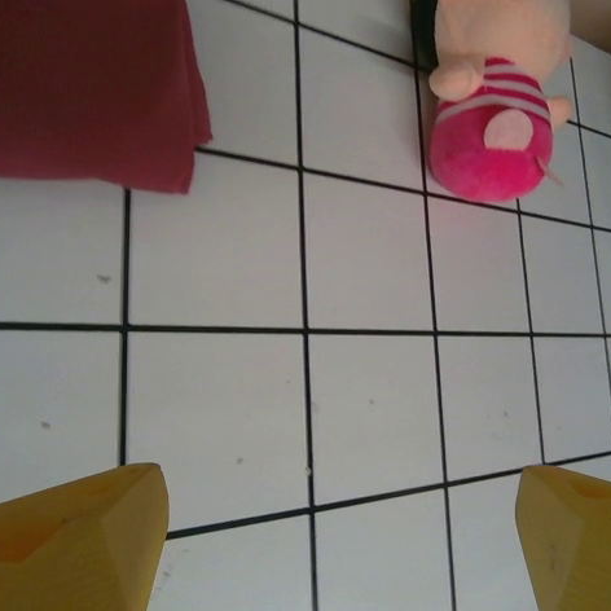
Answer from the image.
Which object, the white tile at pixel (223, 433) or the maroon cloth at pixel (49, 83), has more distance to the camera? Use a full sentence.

Between the maroon cloth at pixel (49, 83) and the white tile at pixel (223, 433), the one that lies farther from the camera is the white tile.

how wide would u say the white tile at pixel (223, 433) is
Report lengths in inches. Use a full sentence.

The breadth of the white tile at pixel (223, 433) is about 4 in.

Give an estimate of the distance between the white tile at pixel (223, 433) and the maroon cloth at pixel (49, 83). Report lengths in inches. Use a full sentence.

Between the white tile at pixel (223, 433) and the maroon cloth at pixel (49, 83), the distance is 7 in.

